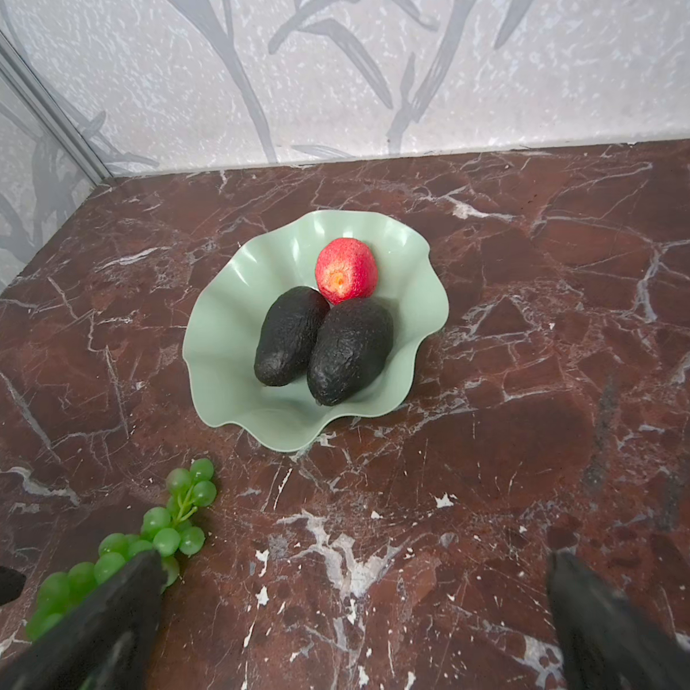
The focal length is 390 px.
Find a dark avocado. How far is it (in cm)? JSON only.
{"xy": [296, 314], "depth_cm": 33.3}
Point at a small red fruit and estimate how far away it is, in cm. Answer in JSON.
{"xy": [346, 274], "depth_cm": 33.4}
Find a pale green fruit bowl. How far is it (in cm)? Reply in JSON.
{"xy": [280, 415], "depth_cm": 32.0}
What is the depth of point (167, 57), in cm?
55.2
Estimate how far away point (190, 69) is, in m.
0.556
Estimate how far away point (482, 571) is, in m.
0.249
